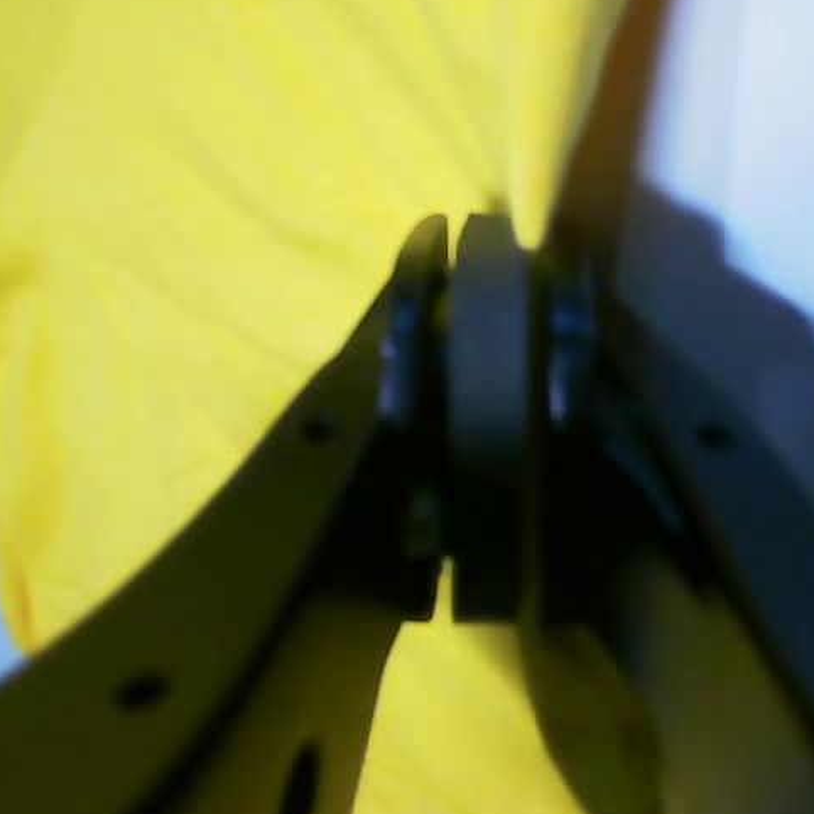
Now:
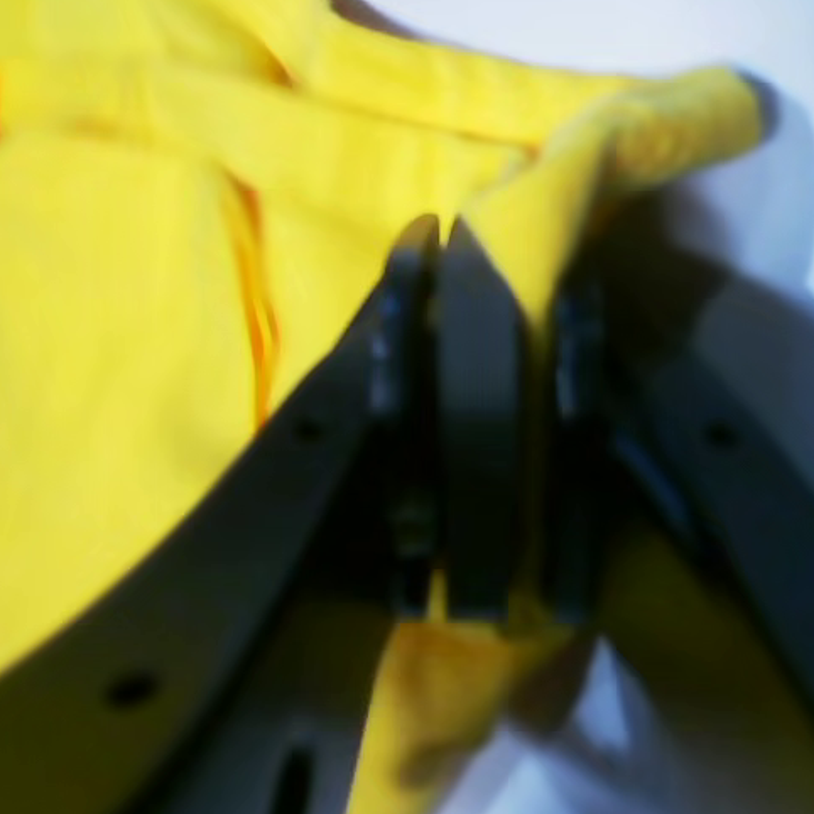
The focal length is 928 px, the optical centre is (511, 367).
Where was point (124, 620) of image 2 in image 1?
on the gripper
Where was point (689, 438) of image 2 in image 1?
on the gripper
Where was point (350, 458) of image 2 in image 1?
on the gripper
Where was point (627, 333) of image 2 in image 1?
on the gripper
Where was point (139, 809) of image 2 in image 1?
on the gripper
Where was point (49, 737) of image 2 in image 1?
on the gripper
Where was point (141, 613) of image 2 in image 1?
on the gripper
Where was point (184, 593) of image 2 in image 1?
on the gripper
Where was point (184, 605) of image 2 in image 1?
on the gripper
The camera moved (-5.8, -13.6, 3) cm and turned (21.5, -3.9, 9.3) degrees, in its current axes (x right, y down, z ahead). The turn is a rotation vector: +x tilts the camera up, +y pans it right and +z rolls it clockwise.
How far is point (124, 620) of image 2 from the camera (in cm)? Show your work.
Match in image 1: it moves with the camera, so can't triangulate
Depth ≈ 6.4 cm
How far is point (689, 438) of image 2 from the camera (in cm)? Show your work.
Match in image 1: it moves with the camera, so can't triangulate
Depth ≈ 8.1 cm
